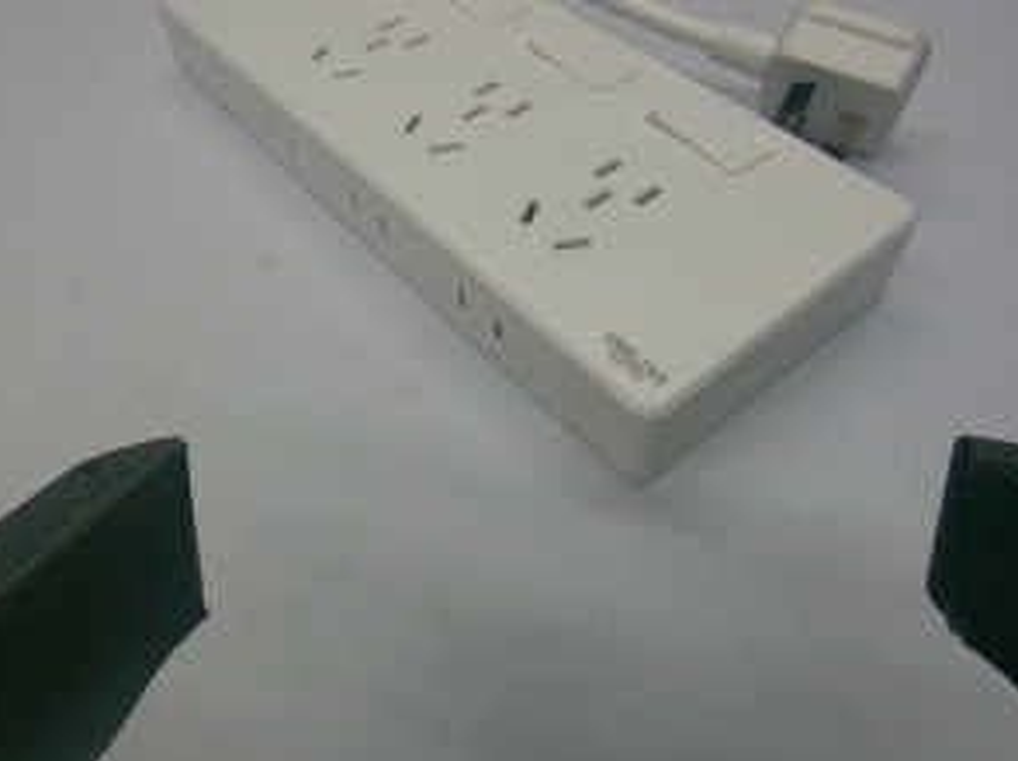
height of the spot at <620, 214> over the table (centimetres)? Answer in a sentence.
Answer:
Relative to the table, the height of the spot at <620, 214> is 2.5 centimetres.
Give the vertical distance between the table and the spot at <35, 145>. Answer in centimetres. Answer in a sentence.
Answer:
Relative to the table, the height of the spot at <35, 145> is 0.0 centimetres.
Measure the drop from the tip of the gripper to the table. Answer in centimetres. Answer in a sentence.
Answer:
The tool tip's height over the table is 3.7 centimetres.
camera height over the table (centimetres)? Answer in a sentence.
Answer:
The lens's height over the table is 13.4 centimetres.
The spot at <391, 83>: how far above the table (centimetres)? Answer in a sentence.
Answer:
Measured up from the table, the spot at <391, 83> is at 2.5 centimetres.
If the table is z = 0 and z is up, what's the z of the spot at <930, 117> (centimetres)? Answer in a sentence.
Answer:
Relative to the table, the height of the spot at <930, 117> is 0.0 centimetres.
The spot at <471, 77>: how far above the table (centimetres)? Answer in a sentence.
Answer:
Relative to the table, the height of the spot at <471, 77> is 2.5 centimetres.
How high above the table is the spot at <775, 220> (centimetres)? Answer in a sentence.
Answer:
Measured up from the table, the spot at <775, 220> is at 2.5 centimetres.
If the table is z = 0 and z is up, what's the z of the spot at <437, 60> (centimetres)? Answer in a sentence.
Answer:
The spot at <437, 60> is 2.5 centimetres above the table.
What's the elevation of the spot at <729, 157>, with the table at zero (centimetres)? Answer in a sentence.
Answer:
The spot at <729, 157> is 2.6 centimetres above the table.
